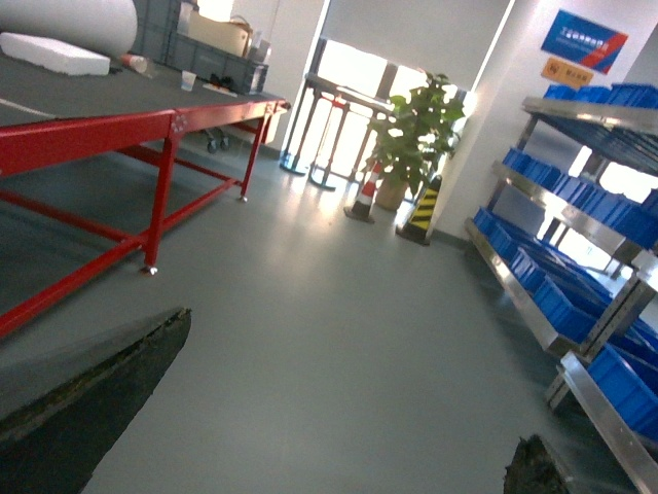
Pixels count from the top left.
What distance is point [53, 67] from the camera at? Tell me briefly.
Point [53, 67] sits 152.6 cm from the camera.
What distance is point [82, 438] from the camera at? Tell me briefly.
Point [82, 438] sits 7.2 cm from the camera.
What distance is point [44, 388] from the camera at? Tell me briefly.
Point [44, 388] sits 6.4 cm from the camera.
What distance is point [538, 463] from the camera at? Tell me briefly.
Point [538, 463] sits 8.3 cm from the camera.
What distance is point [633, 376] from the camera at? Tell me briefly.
Point [633, 376] sits 165.2 cm from the camera.
